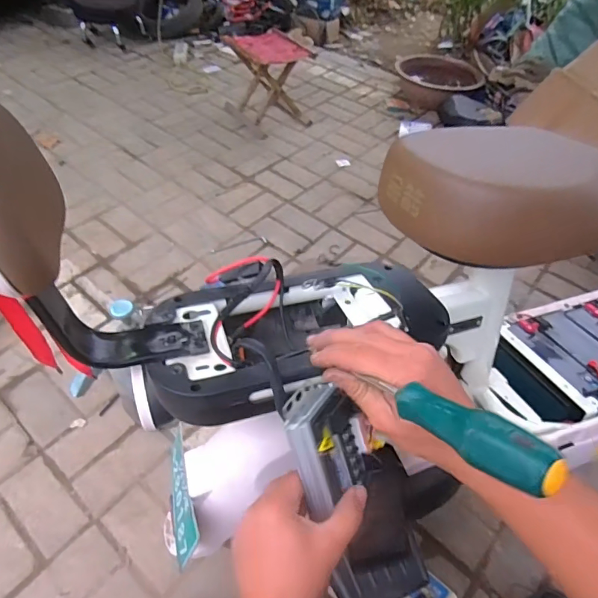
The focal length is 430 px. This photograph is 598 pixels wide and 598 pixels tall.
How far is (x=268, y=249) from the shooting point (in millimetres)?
1311

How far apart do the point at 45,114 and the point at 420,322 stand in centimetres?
189.3

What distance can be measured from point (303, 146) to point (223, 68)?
2.563 feet

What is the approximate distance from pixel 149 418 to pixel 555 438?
0.552m

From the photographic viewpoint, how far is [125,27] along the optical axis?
2183 millimetres

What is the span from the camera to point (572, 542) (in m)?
0.271

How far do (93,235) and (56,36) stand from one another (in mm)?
1624

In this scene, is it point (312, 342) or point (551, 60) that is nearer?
point (312, 342)

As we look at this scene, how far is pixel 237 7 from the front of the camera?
2327mm

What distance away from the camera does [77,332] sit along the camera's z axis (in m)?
0.403

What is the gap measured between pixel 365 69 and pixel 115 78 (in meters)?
1.184

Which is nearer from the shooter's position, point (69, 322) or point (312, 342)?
point (312, 342)

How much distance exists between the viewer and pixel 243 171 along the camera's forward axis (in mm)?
1573

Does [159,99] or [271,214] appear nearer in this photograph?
[271,214]

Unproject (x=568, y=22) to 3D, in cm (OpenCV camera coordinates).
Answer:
(97.5, -100.2, 157.2)

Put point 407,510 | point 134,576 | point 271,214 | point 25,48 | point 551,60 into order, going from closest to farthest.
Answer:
point 407,510 < point 134,576 < point 271,214 < point 551,60 < point 25,48

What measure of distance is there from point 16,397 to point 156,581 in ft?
1.696

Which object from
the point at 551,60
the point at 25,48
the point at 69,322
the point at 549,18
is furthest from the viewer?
the point at 25,48

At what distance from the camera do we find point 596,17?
58.62 inches

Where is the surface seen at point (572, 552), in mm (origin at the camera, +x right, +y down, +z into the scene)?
(170, 158, 271)

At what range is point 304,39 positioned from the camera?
7.191 ft

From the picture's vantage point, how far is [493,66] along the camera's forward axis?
1827 millimetres

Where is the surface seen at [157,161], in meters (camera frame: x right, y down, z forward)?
(-0.516, -0.502, 1.582)
